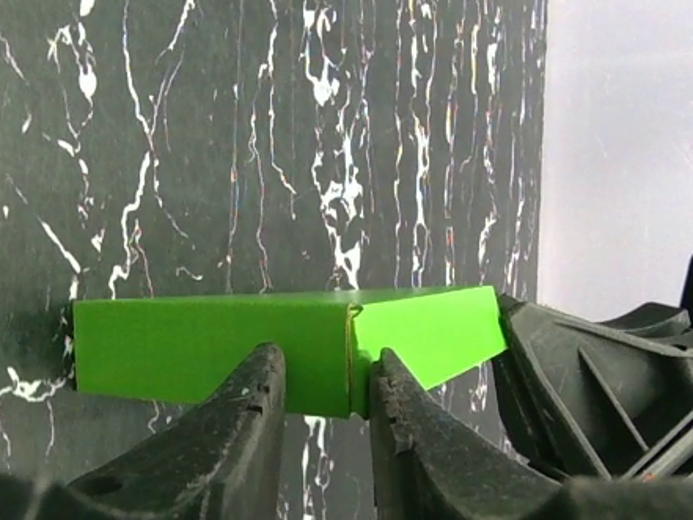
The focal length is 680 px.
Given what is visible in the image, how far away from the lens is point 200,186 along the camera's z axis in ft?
0.733

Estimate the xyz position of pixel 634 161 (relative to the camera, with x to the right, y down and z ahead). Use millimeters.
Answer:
(323, -111, 772)

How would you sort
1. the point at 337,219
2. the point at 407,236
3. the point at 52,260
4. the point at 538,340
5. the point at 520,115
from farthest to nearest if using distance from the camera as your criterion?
the point at 520,115, the point at 407,236, the point at 337,219, the point at 538,340, the point at 52,260

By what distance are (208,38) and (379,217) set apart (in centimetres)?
15.7

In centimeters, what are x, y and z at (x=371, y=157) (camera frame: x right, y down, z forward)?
(1.3, -5.2, 34.9)

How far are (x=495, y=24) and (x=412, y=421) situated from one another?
537mm

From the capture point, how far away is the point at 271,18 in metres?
0.261

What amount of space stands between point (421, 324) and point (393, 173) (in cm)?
21.0

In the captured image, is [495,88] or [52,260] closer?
[52,260]

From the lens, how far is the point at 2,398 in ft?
0.515

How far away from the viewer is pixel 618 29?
786 millimetres

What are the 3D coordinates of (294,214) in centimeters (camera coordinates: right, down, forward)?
(-2.1, -1.8, 27.9)

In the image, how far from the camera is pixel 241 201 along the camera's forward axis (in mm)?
245

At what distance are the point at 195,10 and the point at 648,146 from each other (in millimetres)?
670

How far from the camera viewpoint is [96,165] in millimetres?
182

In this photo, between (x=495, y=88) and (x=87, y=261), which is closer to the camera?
(x=87, y=261)

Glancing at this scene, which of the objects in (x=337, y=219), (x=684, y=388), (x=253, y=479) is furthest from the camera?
(x=337, y=219)

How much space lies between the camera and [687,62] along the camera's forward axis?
2.474 feet

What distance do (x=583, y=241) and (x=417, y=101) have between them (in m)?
0.455

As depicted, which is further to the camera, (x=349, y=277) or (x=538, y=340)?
(x=349, y=277)

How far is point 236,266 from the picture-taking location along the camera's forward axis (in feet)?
0.798

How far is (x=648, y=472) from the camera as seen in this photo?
0.263 m

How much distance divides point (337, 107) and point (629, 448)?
0.623ft
